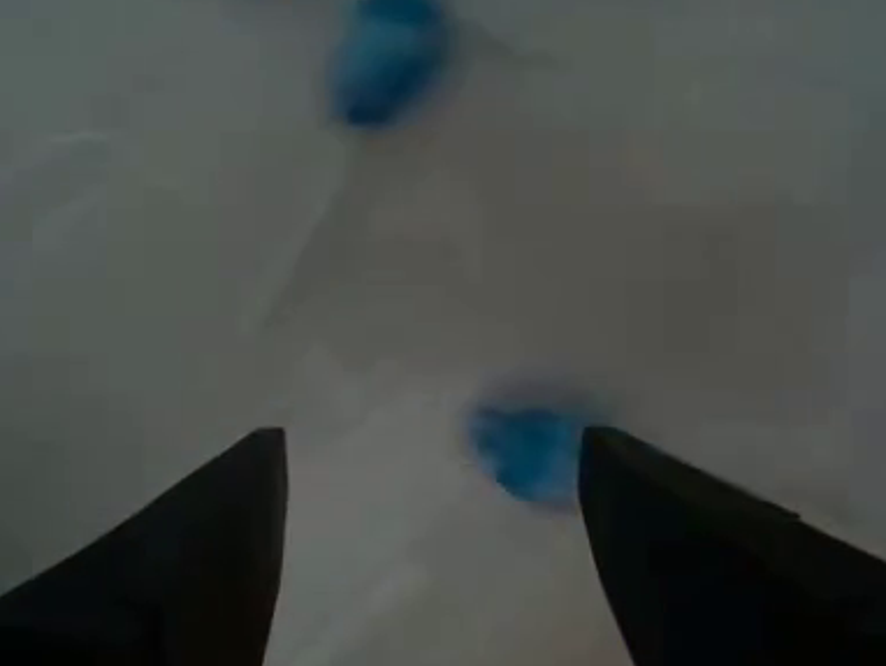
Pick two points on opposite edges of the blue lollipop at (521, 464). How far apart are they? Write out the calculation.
True span ≈ 2.3 cm
Edge pixels: (517, 500), (530, 406)
Span in the image = √((530 − 517)² + (500 − 406)²) = 95 px
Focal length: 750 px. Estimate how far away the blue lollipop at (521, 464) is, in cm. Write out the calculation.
Depth = focal length × true span / span in the image = 750 × 2.3 / 95 = 18.2 cm
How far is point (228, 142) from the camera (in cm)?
17.1
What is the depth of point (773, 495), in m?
0.162
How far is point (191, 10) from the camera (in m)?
0.167
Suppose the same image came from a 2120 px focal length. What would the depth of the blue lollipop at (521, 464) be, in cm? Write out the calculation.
Depth = focal length × true span / span in the image = 2120 × 2.3 / 95 = 51.3 cm
